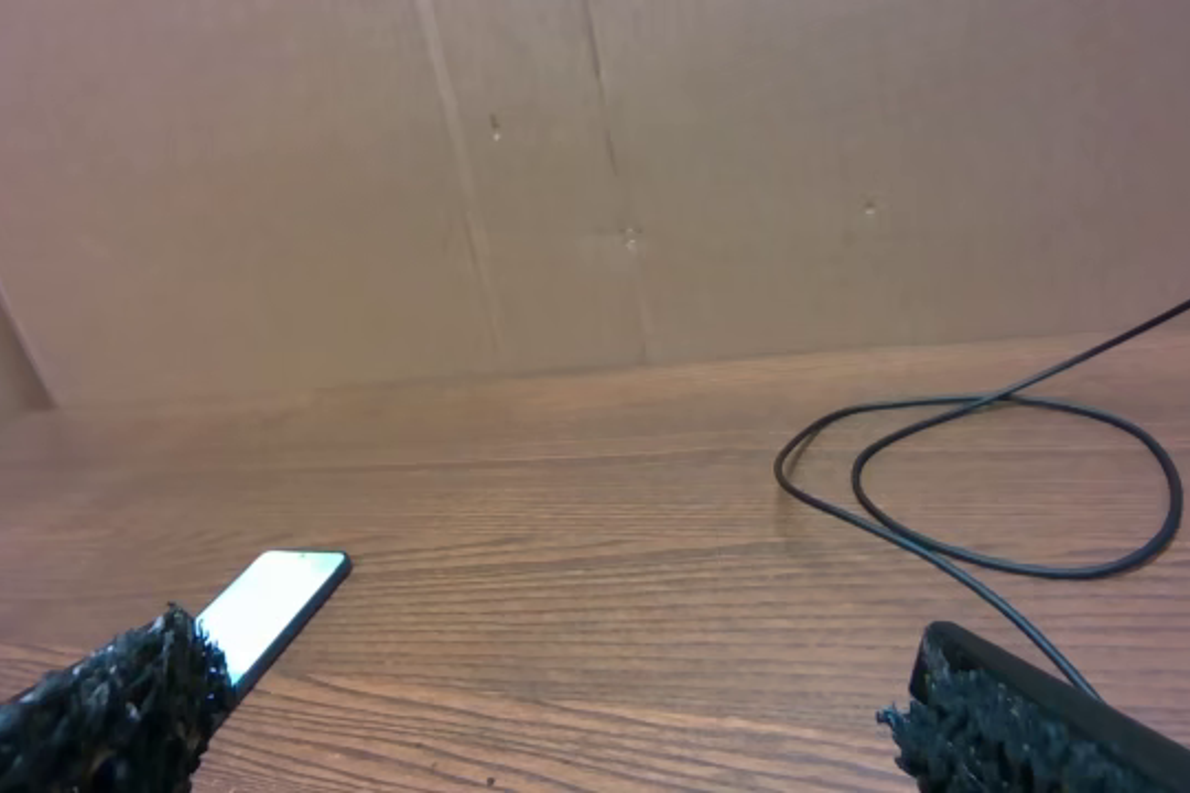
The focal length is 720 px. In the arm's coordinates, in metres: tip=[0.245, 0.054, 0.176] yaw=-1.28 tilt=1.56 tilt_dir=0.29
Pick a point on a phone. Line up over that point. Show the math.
Phone: at (254, 617)
Where the gripper would land: below the picture
Offset right in the picture ≈ -0.232 m
Offset up in the picture ≈ 0.253 m
Picture right, in the arm's axes = (cos(yaw), sin(yaw)) = (cos(-1.28), sin(-1.28)) = (0.287, -0.958)
Picture up, in the arm's axes = (-sin(yaw), cos(yaw)) = (0.958, 0.287)
Move = offset right × picture right + offset up × picture up = -0.232 × (0.287, -0.958) + 0.253 × (0.958, 0.287) = (0.176, 0.295) m
Target = tip + move = (0.245, 0.054) + (0.176, 0.295) = (0.421, 0.349) m
Length of the move = √(0.176² + 0.295²) = 0.344 m
Lined up to begin with (within 0.02 m)? 0.344 ≥ 0.02, so no
